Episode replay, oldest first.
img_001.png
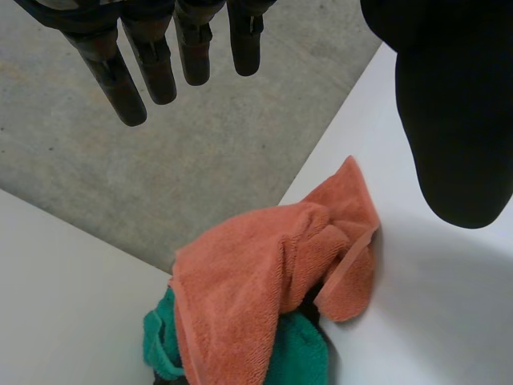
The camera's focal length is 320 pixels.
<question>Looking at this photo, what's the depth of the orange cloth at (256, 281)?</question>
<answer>30.0cm</answer>
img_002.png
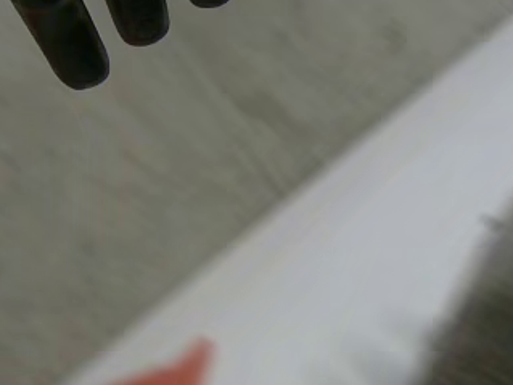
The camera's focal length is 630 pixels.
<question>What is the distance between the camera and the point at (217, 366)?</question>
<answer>45.0cm</answer>
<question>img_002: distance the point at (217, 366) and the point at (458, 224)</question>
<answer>19.7cm</answer>
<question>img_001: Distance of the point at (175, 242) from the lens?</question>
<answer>71.4cm</answer>
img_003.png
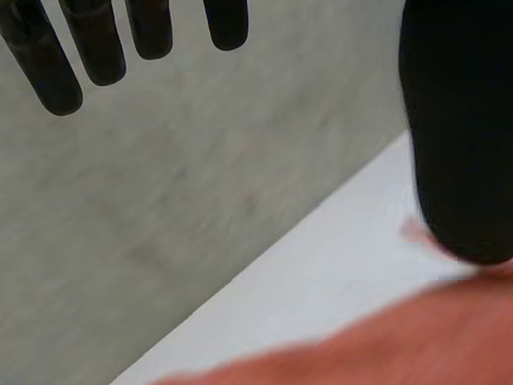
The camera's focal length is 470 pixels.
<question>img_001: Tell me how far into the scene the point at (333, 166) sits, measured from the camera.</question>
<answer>54.7cm</answer>
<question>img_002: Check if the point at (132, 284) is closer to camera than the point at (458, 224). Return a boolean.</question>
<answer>false</answer>
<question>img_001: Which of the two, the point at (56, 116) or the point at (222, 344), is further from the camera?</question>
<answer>the point at (56, 116)</answer>
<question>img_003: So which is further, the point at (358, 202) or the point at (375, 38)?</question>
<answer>the point at (375, 38)</answer>
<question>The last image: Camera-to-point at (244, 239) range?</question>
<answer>69.9cm</answer>
